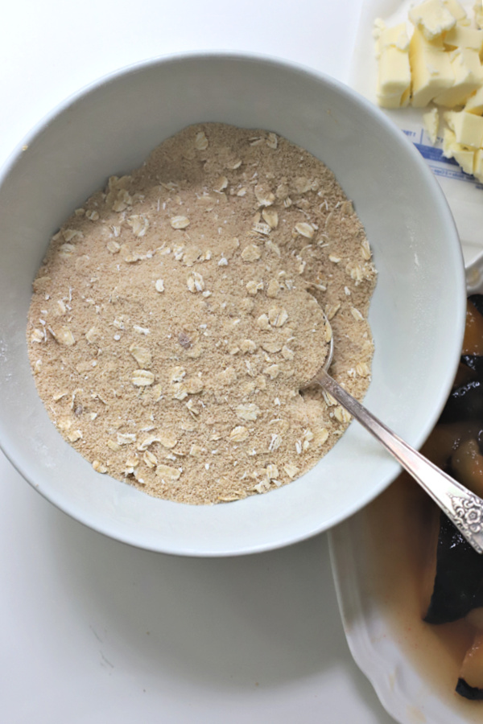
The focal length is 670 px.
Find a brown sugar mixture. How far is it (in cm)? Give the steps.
Pixel: (204, 316)
Opposite edges: (137, 487), (278, 139)
Apparent size = √((278 - 137)² + (487 - 139)²) = 375 px
Real size ≈ 16.0 cm
Distance = focal length × real size / apparent size = 670 × 16.0 / 375 = 28.6 cm
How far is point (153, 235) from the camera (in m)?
0.290
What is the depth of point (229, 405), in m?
0.283
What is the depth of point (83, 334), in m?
0.285
